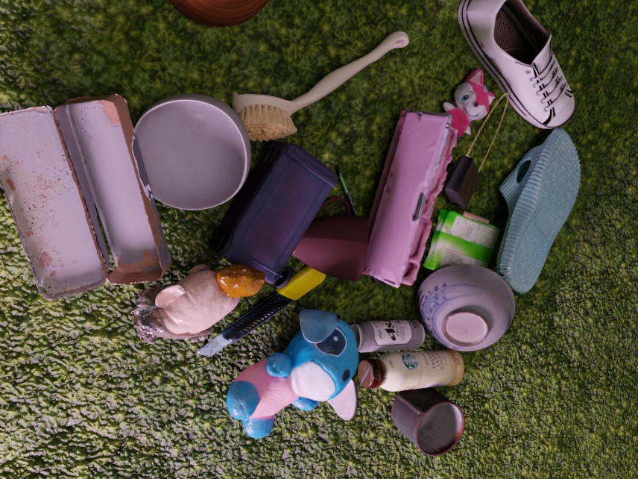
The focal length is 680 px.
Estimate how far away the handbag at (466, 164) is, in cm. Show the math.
Edges: (505, 93), (452, 203)
Real span parallel to the image plane: about 17.6 cm
Apparent span = sqrt((505 - 452)^2 + (203 - 93)^2) = 122 px
Depth = focal length * real span / apparent span = 680 * 17.6 / 122 = 98.1 cm
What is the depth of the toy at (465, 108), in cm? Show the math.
Edges: (480, 68), (457, 139)
Real span parallel to the image plane: about 10.6 cm
Apparent span = sqrt((480 - 457)^2 + (139 - 68)^2) = 75 px
Depth = focal length * real span / apparent span = 680 * 10.6 / 75 = 96.1 cm
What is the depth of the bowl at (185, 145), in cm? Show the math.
Edges: (139, 150), (251, 150)
Real span parallel to the image plane: about 12.9 cm
Apparent span = 251 - 139 = 112 px
Depth = focal length * real span / apparent span = 680 * 12.9 / 112 = 78.3 cm
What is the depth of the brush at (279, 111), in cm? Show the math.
Edges: (233, 108), (409, 41)
Real span parallel to the image plane: about 23.9 cm
Apparent span = sqrt((409 - 233)^2 + (108 - 41)^2) = 188 px
Depth = focal length * real span / apparent span = 680 * 23.9 / 188 = 86.4 cm
